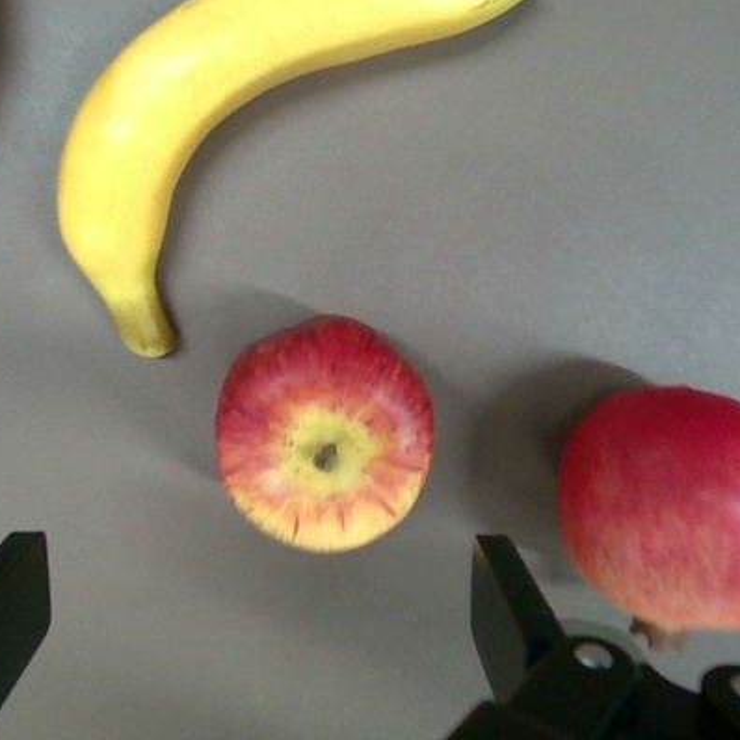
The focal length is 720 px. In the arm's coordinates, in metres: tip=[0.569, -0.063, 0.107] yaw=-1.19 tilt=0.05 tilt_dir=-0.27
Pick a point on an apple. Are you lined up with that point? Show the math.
Apple: at (326, 428)
Going straight down, the gripper lands at: (266, 504)
Gap right in the image ≈ 0.019 m
Gap up in the image ≈ 0.023 m
Image right, in the arm's axes = (cos(yaw), sin(yaw)) = (cos(-1.19), sin(-1.19)) = (0.372, -0.928)
Image up, in the arm's axes = (-sin(yaw), cos(yaw)) = (0.928, 0.372)
Move = gap right · image right + gap up · image up = 0.019 · (0.372, -0.928) + 0.023 · (0.928, 0.372) = (0.028, -0.009) m
Goal = tip + move = (0.569, -0.063) + (0.028, -0.009) = (0.597, -0.072) m
Length of the move = √(0.028² + (-0.009)²) = 0.029 m
Lined up (within 0.02 m)? 0.029 ≥ 0.02, so no
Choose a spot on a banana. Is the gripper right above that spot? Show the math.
Banana: at (343, 0)
Going straight down, the gripper lands at: (266, 504)
Gap right in the image ≈ 0.026 m
Gap up in the image ≈ 0.152 m
Image right, in the arm's axes = (cos(yaw), sin(yaw)) = (cos(-1.19), sin(-1.19)) = (0.372, -0.928)
Image up, in the arm's axes = (-sin(yaw), cos(yaw)) = (0.928, 0.372)
Move = gap right · image right + gap up · image up = 0.026 · (0.372, -0.928) + 0.152 · (0.928, 0.372) = (0.151, 0.032) m
Goal = tip + move = (0.569, -0.063) + (0.151, 0.032) = (0.720, -0.031) m
Length of the move = √(0.151² + 0.032²) = 0.154 m
Lined up (within 0.02 m)? 0.154 ≥ 0.02, so no
